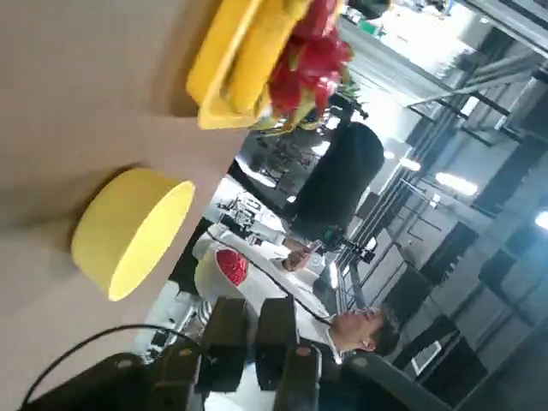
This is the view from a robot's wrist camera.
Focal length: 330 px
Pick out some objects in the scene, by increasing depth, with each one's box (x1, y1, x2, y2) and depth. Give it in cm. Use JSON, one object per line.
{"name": "yellow bowl", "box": [71, 169, 194, 301], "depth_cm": 23.4}
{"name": "yellow plastic basket", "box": [187, 0, 312, 128], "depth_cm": 32.2}
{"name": "black office chair", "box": [229, 122, 384, 241], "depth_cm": 120.5}

